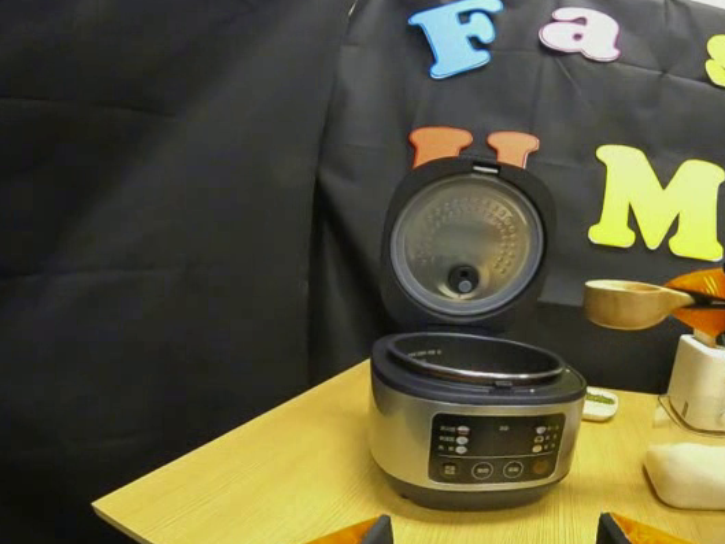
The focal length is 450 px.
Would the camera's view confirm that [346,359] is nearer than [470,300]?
No

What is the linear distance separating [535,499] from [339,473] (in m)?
0.22

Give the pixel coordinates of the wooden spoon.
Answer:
(636, 306)

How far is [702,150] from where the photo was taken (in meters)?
0.82

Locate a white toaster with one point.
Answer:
(714,384)

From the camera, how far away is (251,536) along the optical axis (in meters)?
0.31

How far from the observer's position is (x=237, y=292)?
99.6 cm

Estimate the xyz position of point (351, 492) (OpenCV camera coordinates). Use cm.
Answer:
(-2.7, 25.0, 39.8)

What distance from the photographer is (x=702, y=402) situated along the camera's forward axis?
511 millimetres

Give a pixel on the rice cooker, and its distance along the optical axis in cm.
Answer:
(476, 419), 33.1 cm

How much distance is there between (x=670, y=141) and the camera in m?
0.85

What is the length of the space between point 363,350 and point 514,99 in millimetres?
824

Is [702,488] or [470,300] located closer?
[702,488]

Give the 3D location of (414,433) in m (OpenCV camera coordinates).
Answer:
(0.038, 0.154, 0.344)

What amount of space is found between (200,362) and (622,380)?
3.216ft

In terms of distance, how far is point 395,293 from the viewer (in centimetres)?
53.7

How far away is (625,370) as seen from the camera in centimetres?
85.2

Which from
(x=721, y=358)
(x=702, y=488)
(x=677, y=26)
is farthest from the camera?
(x=677, y=26)

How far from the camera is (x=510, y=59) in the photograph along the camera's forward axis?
1.02 m

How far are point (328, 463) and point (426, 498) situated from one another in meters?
0.15
